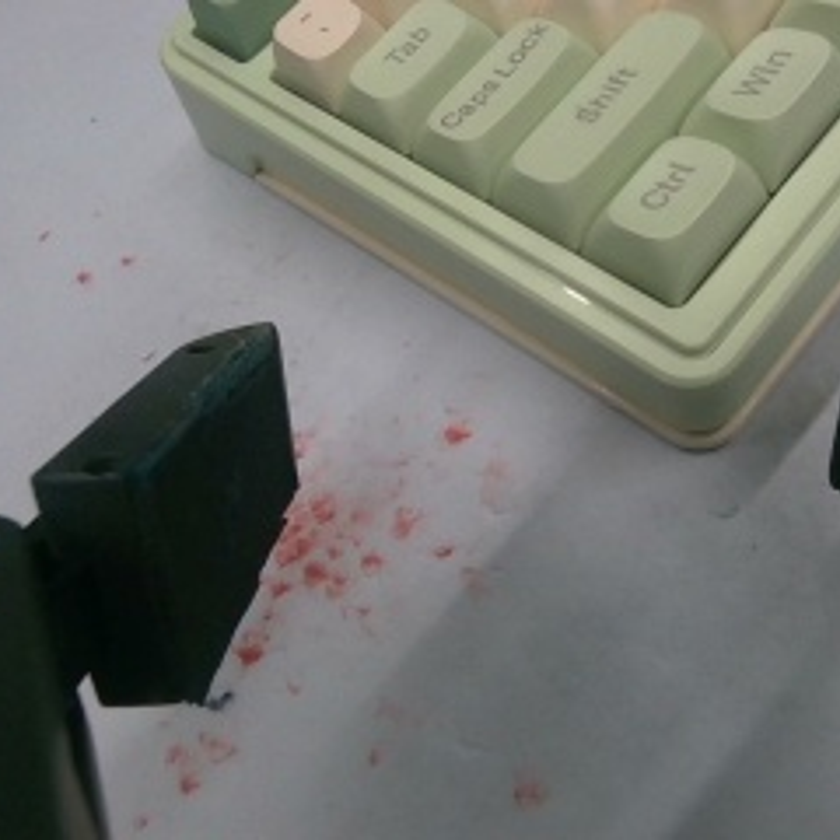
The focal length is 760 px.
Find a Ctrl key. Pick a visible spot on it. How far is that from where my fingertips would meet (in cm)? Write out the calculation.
Where the fingertips would meet: pixel (559, 388), depth ~ 10.8 cm
Ctrl key: pixel (666, 229), depth ~ 10.3 cm
Ahead = object depth - fingertip depth = 10.3 - 10.8 = -0.5 cm
Right of the fingertips ~ 1.4 cm
Down from the fingertips ~ -2.1 cm
Distance = sqrt(ahead**2 + right**2 + down**2) = sqrt((-0.5)**2 + 1.4**2 + (-2.1)**2) = 2.6 cm
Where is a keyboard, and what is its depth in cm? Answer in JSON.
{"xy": [635, 169], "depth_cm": 11.4}
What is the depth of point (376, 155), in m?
0.130
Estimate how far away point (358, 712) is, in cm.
11.7
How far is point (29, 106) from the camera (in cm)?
21.9
